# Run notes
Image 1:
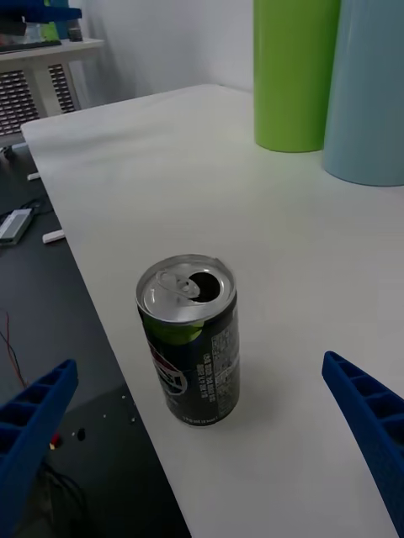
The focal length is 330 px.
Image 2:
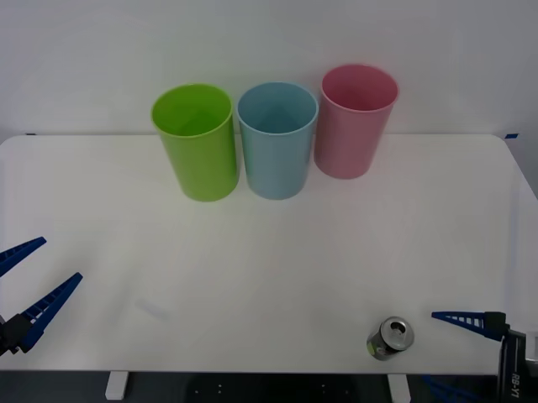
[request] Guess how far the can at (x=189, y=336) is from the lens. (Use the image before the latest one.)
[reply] 15.8 cm
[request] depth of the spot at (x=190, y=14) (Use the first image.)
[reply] 103.8 cm
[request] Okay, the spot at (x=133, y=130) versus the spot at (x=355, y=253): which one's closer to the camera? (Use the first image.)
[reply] the spot at (x=355, y=253)
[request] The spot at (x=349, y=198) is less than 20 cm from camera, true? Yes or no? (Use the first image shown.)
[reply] no
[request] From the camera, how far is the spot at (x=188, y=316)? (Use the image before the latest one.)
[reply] 15.7 cm
